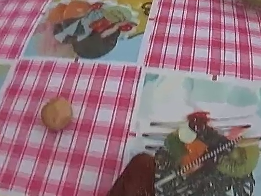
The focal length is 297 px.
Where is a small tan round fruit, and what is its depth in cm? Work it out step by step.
Pixel: (56, 113)
Edge pixels: (45, 126), (70, 101)
Span in the image = sqrt((70 - 45)**2 + (126 - 101)**2) = 35 px
Real span ~ 2.7 cm
Distance from the camera = focal length * real span / span in the image = 297 * 2.7 / 35 = 22.9 cm
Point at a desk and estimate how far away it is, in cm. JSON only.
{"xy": [195, 44], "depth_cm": 26.1}
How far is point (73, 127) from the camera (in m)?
0.230
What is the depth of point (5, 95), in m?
0.246
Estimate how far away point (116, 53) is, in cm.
26.0
